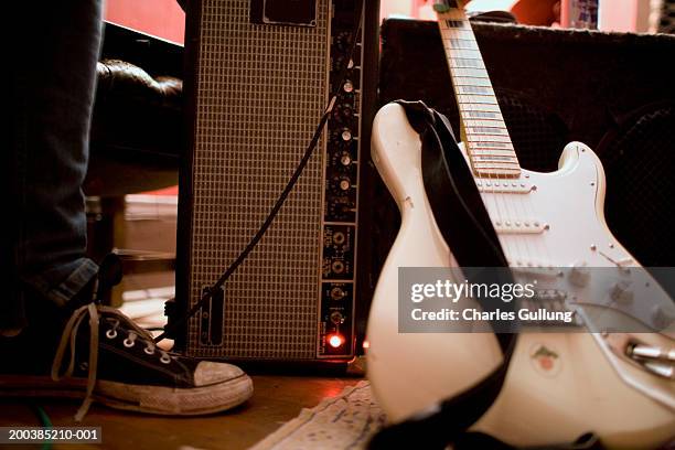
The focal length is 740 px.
The guitar pickup seen at (503, 186) — how long is it? Measure in centimeters. Answer: about 7.4 cm
I'm wondering whether the fretboard seen at (477, 98) is less wide than 3 cm. Write 1 for yes and 0 for no. Answer: 0
How far back from the lens is the guitar pickup seen at (503, 186)? Measure in centimeters. Answer: about 97.7 cm
Find the depth of the fretboard seen at (477, 98). Measure in centimeters. Answer: about 109.1 cm
